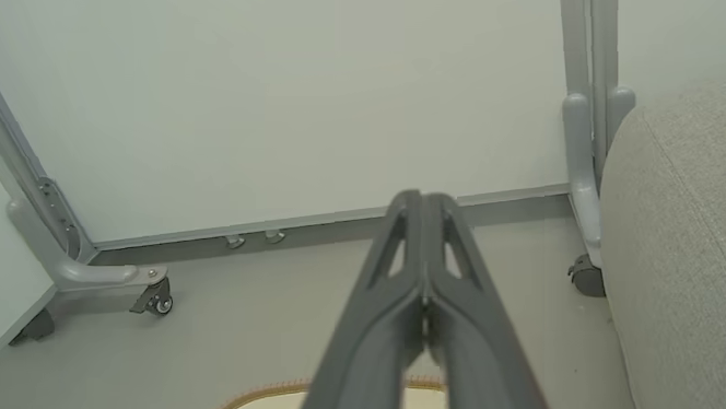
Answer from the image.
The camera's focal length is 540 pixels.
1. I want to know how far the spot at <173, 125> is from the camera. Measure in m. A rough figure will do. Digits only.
0.93
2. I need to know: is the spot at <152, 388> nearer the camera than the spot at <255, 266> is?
Yes
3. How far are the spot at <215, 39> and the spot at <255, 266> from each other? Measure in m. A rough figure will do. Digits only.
0.42
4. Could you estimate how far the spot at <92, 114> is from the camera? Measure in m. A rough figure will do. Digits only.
0.95
